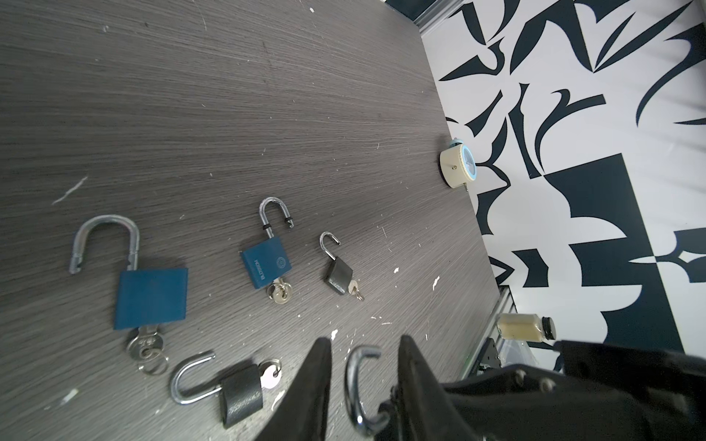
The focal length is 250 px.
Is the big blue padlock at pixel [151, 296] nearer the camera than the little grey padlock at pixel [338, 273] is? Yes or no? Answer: Yes
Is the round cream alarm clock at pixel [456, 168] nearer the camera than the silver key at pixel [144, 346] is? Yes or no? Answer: No
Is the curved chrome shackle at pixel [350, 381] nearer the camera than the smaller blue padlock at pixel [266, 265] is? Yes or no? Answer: Yes
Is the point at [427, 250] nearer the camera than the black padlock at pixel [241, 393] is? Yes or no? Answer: No
